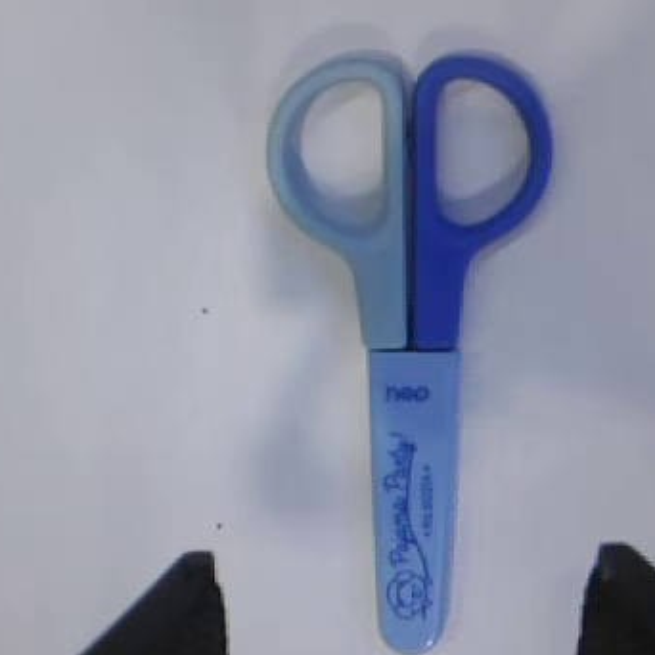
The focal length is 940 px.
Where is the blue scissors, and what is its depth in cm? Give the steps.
Pixel: (408, 259)
Endpoints: (409, 85), (409, 652)
Apparent size = 652 - 85 = 567 px
Actual size ≈ 11.9 cm
Depth = focal length · actual size / apparent size = 940 · 11.9 / 567 = 19.7 cm
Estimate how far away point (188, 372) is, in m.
0.199
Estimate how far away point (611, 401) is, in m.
0.196
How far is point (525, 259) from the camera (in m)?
0.190
